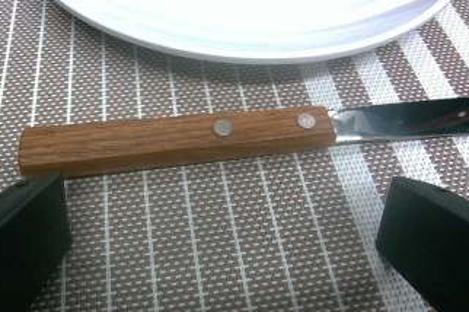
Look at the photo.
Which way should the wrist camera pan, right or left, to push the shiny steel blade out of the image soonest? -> Left
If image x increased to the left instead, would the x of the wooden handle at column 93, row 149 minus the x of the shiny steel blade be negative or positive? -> Positive
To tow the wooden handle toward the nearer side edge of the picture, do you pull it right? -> No
